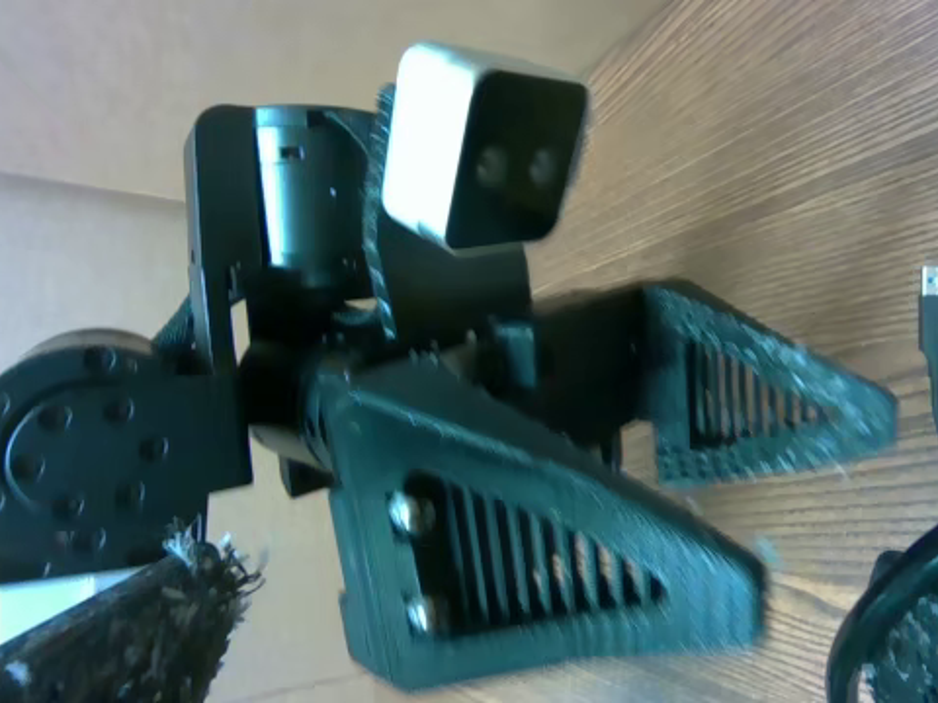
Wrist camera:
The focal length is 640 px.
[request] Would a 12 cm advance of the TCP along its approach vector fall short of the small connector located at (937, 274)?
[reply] yes
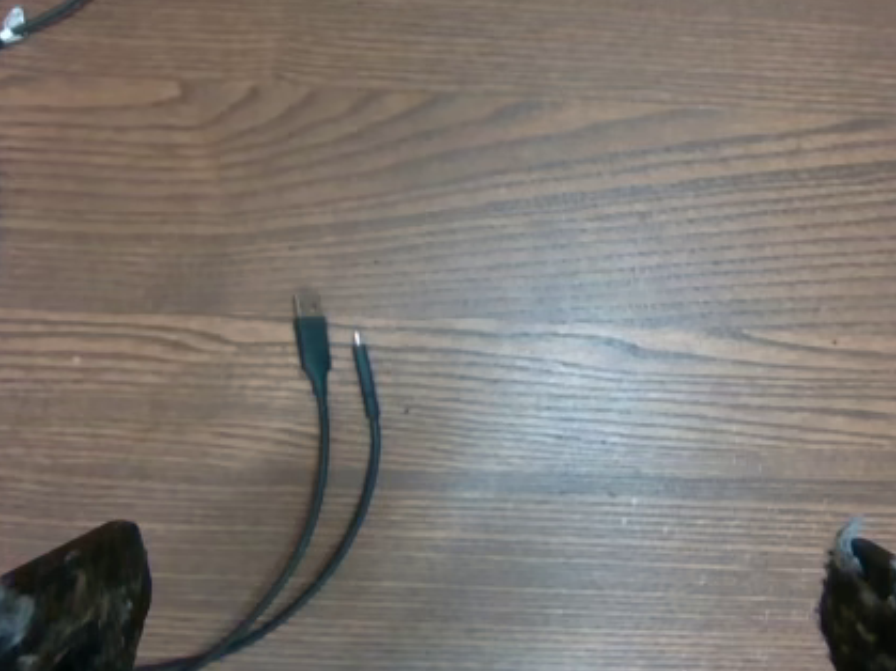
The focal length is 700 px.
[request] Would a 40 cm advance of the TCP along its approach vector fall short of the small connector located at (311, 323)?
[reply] no
